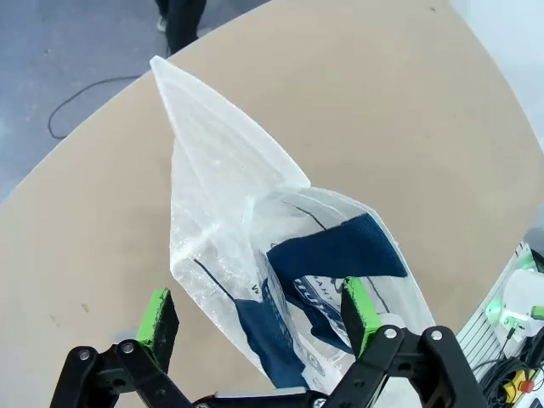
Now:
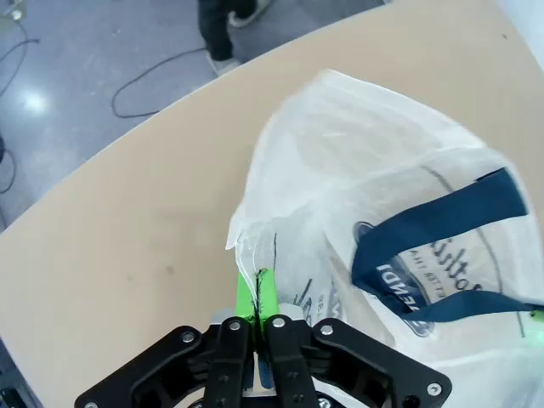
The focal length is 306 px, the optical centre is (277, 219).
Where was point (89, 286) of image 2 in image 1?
[21, 329]
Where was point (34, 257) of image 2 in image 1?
out of view
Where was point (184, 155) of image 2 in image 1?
[81, 191]
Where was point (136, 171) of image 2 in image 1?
[41, 212]
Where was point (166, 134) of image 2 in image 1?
[63, 171]
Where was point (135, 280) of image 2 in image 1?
[58, 321]
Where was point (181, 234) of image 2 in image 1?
[89, 271]
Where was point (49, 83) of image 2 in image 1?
out of view
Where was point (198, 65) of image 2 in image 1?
[129, 76]
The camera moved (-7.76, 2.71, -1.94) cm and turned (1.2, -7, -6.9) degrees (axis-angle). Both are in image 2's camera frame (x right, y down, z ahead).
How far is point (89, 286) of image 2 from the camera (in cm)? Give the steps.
In image 1: (21, 329)
Lens distortion: too large to triangulate
Depth ≈ 36.4 cm
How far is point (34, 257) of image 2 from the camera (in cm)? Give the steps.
In image 1: out of view, so can't triangulate
Depth ≈ 35.7 cm
